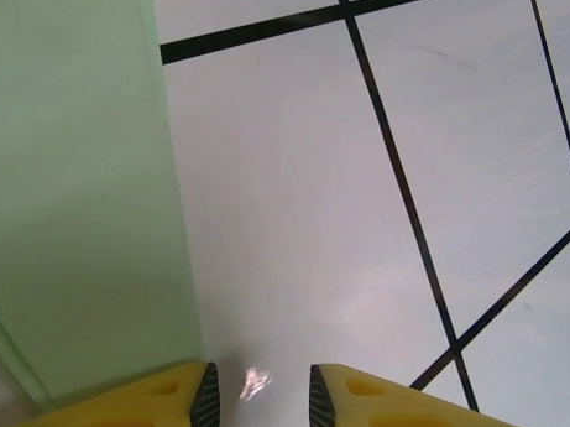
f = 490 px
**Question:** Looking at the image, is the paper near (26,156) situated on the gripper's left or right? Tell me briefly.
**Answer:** I'd say left.

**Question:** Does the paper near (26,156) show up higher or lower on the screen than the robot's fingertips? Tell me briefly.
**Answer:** The paper near (26,156) is higher in the image.

